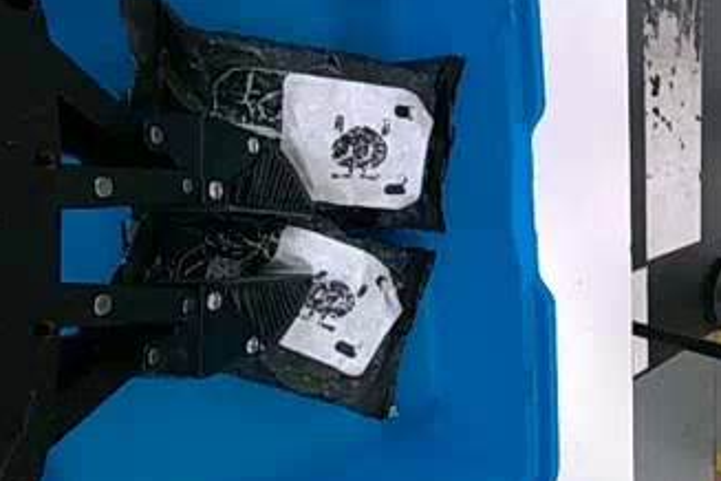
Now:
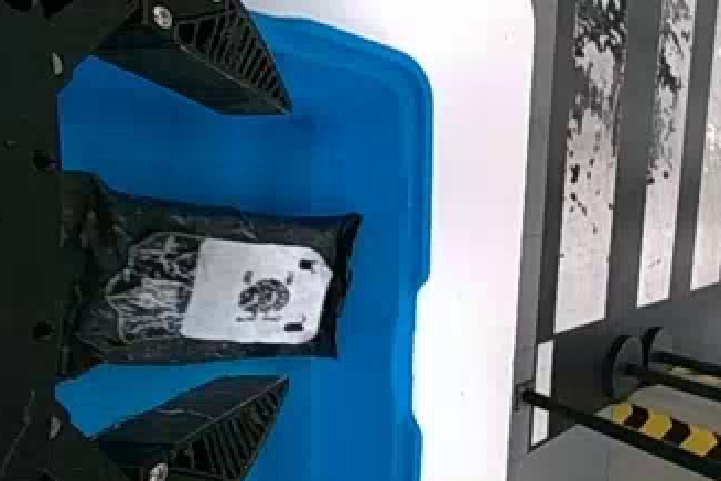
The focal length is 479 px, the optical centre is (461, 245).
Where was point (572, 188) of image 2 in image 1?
[653, 102]
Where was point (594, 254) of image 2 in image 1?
[684, 172]
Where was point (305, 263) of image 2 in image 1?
[401, 109]
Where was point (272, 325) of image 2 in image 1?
[370, 185]
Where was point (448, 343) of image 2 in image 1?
[560, 223]
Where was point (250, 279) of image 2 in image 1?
[342, 125]
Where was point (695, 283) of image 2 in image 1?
out of view
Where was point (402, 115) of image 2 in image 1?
out of view
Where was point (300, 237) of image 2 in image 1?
[394, 78]
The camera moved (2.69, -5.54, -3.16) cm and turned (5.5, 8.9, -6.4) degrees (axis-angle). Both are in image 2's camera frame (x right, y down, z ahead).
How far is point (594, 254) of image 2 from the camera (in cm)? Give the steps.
Same point in image 1: (684, 172)
Lens distortion: small
With the camera's turn undone = (684, 172) rotated by (-5.5, -8.9, 6.4) degrees = (601, 241)
Shift in y = 241 - 254 = -13 px
Pixels from centre = 241 - 245 = -4 px
Depth = (focal length · move down - pixels from centre · move ahead) / shift = (479 · (-5.54) - (-4) · (-3.16)) / (-13) = (-2653.66 - 12.64) / (-13) = -2666.3 / (-13) = 205.1 cm
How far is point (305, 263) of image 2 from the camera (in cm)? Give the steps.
Same point in image 1: (401, 109)
Lens distortion: small
With the camera's turn undone = (401, 109) rotated by (-5.5, -8.9, 6.4) degrees = (339, 144)
Shift in y = 144 - 263 = -119 px
Pixels from centre = 144 - 245 = -101 px
Depth = (focal length · move down - pixels from centre · move ahead) / shift = (479 · (-5.54) - (-101) · (-3.16)) / (-119) = (-2653.66 - 319.16) / (-119) = -2972.82 / (-119) = 25.0 cm
